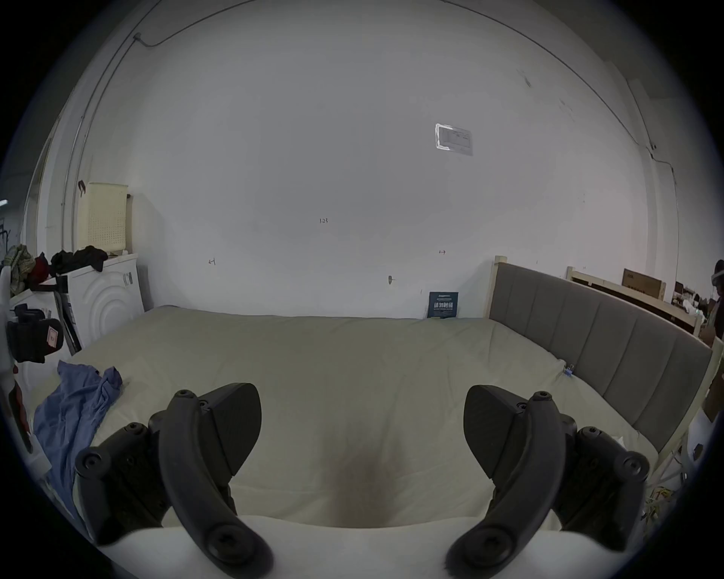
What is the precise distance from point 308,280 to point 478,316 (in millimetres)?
993

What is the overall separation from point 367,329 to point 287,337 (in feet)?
1.083

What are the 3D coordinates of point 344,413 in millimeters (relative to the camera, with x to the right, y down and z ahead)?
(-40, 286, 441)

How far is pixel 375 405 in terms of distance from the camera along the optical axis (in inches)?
18.49

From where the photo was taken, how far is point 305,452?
12.96 inches

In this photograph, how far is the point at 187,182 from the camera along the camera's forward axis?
2.851 feet

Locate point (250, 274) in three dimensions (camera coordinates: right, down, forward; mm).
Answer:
(-582, -82, 1024)

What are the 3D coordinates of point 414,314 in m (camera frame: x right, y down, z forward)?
(0.285, 0.131, 1.129)

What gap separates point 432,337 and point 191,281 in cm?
133.8

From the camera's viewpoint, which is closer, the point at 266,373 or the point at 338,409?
the point at 338,409

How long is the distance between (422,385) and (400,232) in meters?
0.731

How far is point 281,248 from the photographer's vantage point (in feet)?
3.293

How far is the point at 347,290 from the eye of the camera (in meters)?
1.074

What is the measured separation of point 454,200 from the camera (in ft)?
3.259

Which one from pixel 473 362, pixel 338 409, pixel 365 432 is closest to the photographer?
pixel 365 432

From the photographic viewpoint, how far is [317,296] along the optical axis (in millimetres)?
1071

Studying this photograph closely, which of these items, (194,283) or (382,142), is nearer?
(382,142)

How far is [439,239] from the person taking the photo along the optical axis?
3.411ft

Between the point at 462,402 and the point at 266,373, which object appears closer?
the point at 462,402

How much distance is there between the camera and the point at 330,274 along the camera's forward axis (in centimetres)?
105.1

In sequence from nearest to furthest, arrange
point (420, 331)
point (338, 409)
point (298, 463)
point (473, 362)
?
1. point (298, 463)
2. point (338, 409)
3. point (473, 362)
4. point (420, 331)

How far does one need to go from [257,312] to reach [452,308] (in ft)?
3.540

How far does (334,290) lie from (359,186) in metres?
0.527
